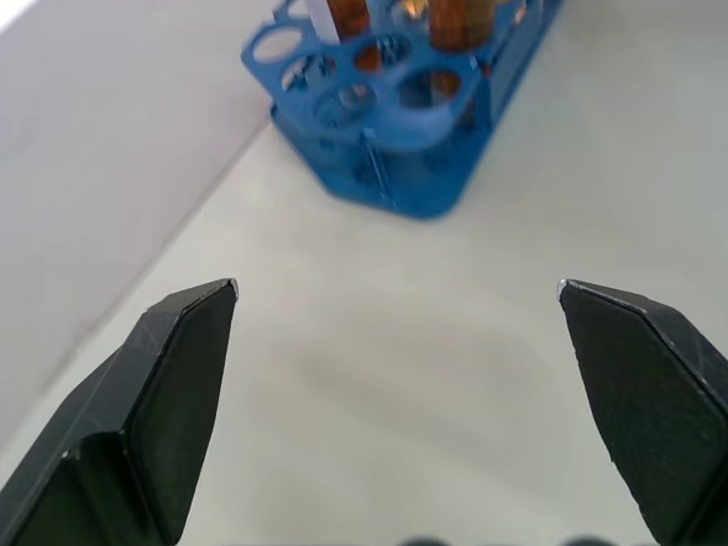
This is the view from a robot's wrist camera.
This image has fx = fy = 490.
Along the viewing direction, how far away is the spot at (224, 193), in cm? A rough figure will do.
Close to 28 centimeters.
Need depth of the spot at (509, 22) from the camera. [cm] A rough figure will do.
Estimated at 22 centimeters.
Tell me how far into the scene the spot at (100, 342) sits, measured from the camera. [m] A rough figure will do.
Roughly 0.25 meters from the viewpoint.
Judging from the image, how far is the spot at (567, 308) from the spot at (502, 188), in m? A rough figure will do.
0.14 meters or so.
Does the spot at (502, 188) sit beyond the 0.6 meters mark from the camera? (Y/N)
N.
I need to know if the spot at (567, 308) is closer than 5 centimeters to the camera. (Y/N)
N.
